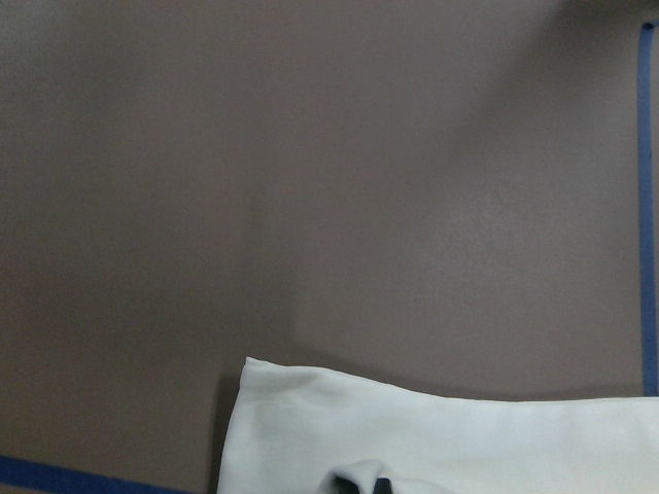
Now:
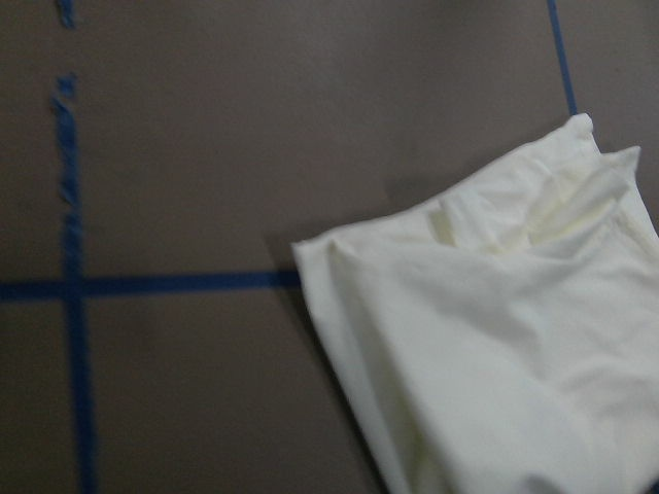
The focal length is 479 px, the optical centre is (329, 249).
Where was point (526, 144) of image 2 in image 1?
[561, 398]
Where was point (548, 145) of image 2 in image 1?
[599, 407]
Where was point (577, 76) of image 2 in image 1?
out of view
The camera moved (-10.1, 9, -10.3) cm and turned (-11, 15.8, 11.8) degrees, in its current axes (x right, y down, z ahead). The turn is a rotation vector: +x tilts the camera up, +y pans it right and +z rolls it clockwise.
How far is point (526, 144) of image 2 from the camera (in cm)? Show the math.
In image 1: (561, 398)
Lens distortion: small
With the camera's turn undone = (561, 398) rotated by (11, -15.8, -11.8) degrees = (423, 262)
Disparity in y = 262 - 144 = 118 px
Pixels from centre = 262 - 249 = 13 px
Depth = (focal length * move down - pixels from centre * move ahead) / disparity = (479 * 9 - 13 * (-10.3)) / 118 = (4311 - (-133.9)) / 118 = 4444.9 / 118 = 37.7 cm
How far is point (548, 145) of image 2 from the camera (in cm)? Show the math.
In image 1: (599, 407)
Lens distortion: small
With the camera's turn undone = (599, 407) rotated by (11, -15.8, -11.8) degrees = (453, 261)
Disparity in y = 261 - 145 = 116 px
Pixels from centre = 261 - 249 = 12 px
Depth = (focal length * move down - pixels from centre * move ahead) / disparity = (479 * 9 - 12 * (-10.3)) / 116 = (4311 - (-123.6)) / 116 = 4434.6 / 116 = 38.2 cm
